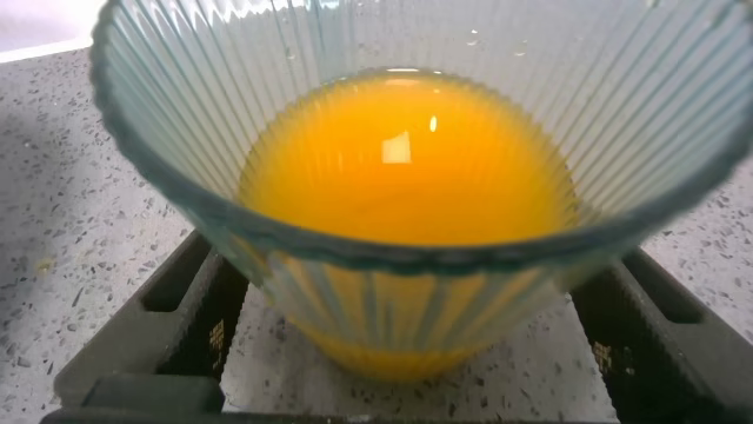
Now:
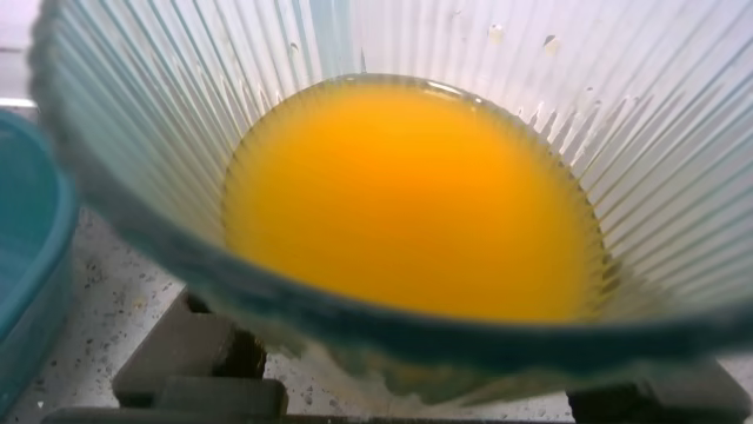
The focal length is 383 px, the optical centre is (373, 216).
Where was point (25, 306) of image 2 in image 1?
out of view
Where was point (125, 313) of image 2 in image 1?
[28, 280]
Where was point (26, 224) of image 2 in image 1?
out of view
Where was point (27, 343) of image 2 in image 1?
out of view
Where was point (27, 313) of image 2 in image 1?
out of view
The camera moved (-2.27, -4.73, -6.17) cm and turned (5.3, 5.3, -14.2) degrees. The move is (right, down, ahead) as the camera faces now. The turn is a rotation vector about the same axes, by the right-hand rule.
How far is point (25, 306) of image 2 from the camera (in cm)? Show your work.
In image 1: out of view, so can't triangulate
Depth ≈ 11.5 cm
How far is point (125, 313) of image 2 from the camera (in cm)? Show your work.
In image 1: (28, 280)
Lens distortion: small
With the camera's turn undone = (28, 280) rotated by (-5.3, -5.3, 14.2) degrees = (-57, 223)
Disparity in x = -57 - 125 = -182 px
Pixels from centre = -57 - 373 = -430 px
Depth = (focal length · move right - pixels from centre · move ahead) / disparity = (383 · (-2.27) - (-430) · (-6.17)) / (-182) = (-869.41 - 2653.1) / (-182) = -3522.51 / (-182) = 19.4 cm
